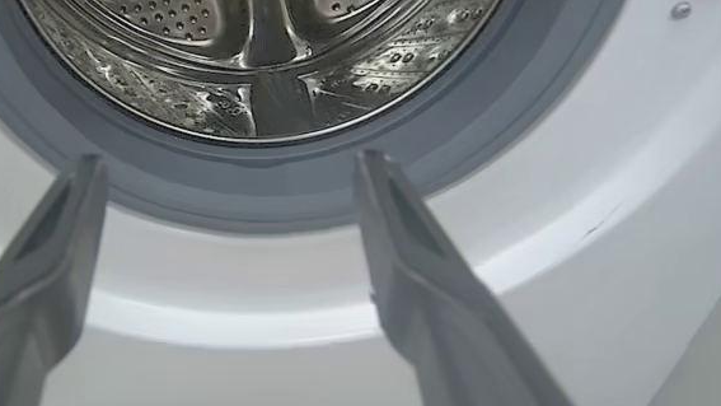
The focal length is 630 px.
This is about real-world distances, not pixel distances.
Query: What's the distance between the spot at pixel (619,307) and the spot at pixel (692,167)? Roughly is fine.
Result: 114 mm.
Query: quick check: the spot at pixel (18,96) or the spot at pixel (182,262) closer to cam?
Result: The spot at pixel (18,96).
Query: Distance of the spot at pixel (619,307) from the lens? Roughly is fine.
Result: 453 mm.
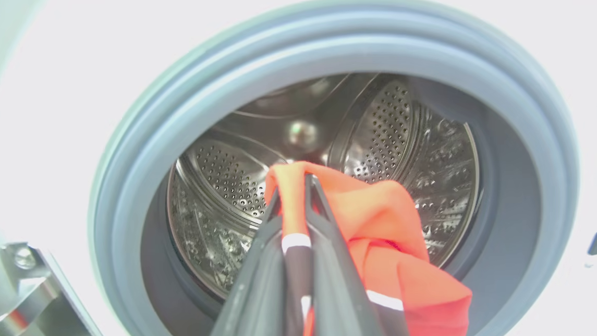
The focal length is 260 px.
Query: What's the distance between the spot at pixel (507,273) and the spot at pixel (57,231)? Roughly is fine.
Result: 343 mm.
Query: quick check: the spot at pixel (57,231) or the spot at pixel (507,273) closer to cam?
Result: The spot at pixel (57,231).
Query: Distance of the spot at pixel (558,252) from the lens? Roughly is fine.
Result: 176 mm.
